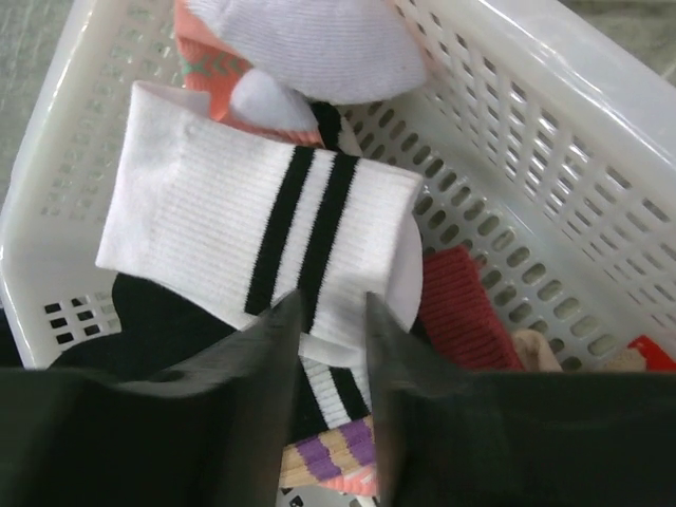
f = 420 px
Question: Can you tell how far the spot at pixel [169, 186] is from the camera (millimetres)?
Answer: 171mm

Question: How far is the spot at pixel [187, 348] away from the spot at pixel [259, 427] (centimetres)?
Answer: 12.0cm

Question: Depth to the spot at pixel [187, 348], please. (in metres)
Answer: 0.185m

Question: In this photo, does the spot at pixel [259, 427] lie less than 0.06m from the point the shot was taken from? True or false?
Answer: False

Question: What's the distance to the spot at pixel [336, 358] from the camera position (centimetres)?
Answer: 16.2cm

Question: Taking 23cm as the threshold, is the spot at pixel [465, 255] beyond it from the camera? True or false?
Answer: False

